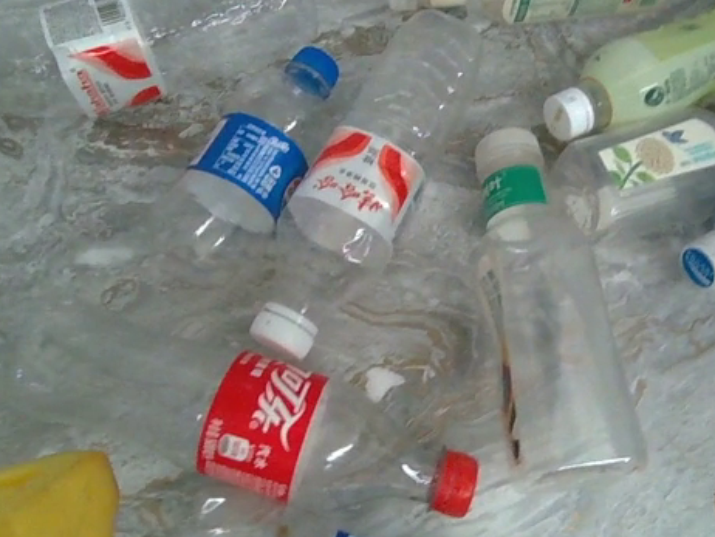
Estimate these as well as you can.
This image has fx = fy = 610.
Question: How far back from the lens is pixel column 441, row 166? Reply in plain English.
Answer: About 39.5 cm.

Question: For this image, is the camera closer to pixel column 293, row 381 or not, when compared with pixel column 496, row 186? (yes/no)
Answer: yes

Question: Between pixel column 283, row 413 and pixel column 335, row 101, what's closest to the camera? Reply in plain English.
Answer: That would be pixel column 283, row 413.

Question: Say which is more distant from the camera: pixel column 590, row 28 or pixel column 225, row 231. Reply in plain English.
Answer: That would be pixel column 590, row 28.

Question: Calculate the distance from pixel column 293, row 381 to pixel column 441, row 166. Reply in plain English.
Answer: About 18.1 cm apart.

